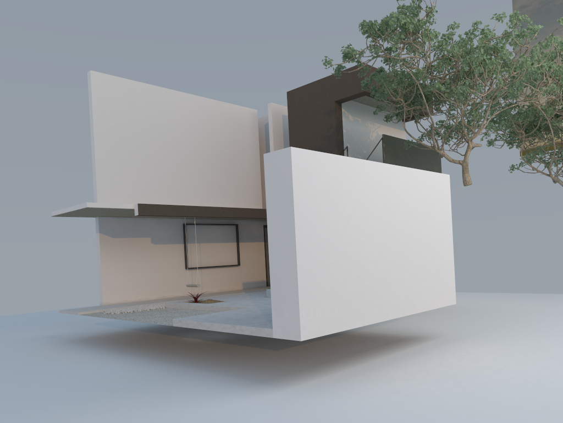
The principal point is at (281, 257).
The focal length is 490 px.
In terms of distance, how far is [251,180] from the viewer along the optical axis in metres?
15.6

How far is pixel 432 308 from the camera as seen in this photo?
325 inches

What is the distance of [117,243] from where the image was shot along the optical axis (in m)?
12.3

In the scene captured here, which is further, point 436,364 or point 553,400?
point 436,364

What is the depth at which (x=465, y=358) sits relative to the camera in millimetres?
7283

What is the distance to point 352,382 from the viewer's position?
20.6ft

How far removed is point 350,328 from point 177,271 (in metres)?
7.96

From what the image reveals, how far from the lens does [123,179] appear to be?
12.5 metres

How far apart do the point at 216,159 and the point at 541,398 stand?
11.5m

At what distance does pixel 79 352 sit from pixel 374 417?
6.77 m

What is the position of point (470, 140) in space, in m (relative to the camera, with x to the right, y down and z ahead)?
(4.15, -2.56, 10.68)

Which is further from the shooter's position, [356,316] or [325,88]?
[325,88]

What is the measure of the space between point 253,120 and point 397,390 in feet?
38.9

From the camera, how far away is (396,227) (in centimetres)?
751

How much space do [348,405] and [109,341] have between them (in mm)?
6969

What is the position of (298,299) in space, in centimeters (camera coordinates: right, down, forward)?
(21, 51, 589)

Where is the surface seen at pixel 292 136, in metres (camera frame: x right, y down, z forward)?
(0.31, -3.53, 14.25)

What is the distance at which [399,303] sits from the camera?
7503 mm

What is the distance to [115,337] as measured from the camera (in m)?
11.3

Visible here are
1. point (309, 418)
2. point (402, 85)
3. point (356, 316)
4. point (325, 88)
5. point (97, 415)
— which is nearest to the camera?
point (309, 418)

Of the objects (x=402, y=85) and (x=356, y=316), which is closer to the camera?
(x=356, y=316)

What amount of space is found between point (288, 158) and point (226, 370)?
11.1ft

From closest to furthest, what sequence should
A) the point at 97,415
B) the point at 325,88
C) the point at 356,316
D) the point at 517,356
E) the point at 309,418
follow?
1. the point at 309,418
2. the point at 97,415
3. the point at 356,316
4. the point at 517,356
5. the point at 325,88
